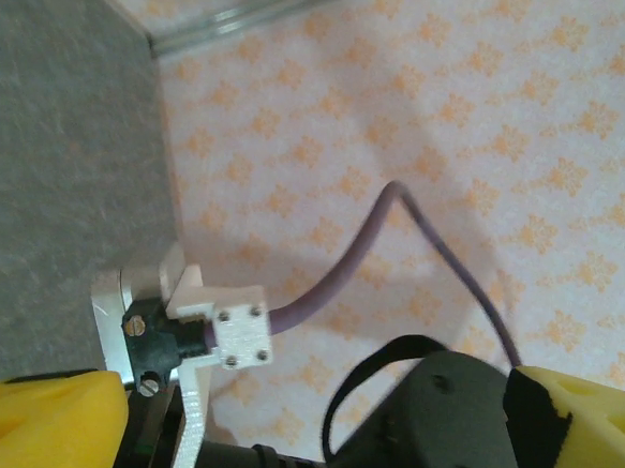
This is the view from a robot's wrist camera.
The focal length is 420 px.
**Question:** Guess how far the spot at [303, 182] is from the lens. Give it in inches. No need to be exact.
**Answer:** 27

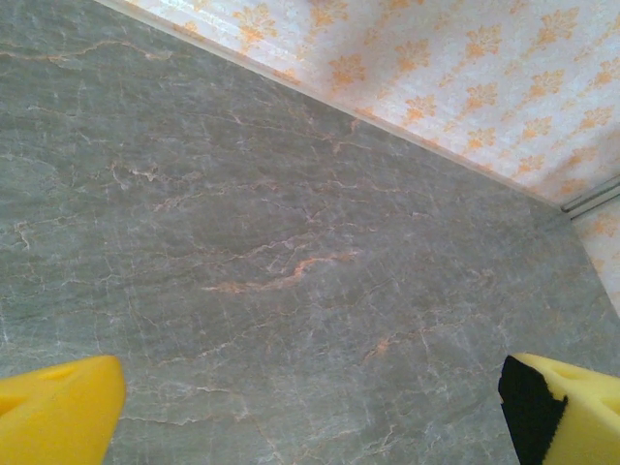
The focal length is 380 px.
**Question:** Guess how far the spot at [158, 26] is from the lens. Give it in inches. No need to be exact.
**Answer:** 18

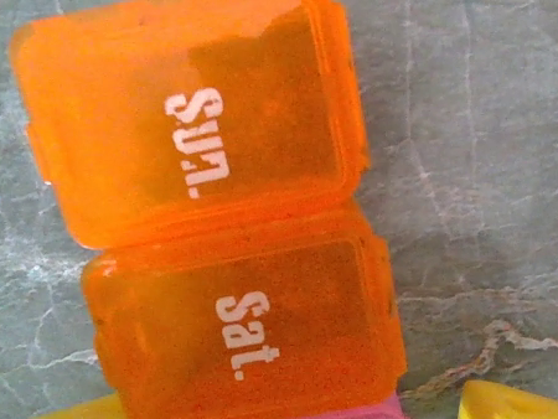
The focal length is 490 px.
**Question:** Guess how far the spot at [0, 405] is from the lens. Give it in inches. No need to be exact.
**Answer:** 4

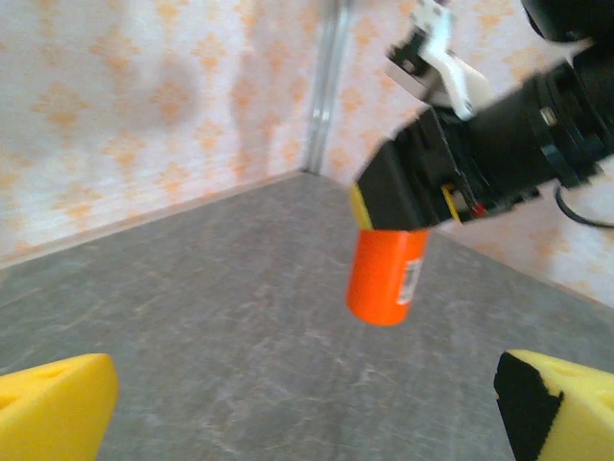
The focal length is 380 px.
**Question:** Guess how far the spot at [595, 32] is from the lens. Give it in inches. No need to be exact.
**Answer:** 6

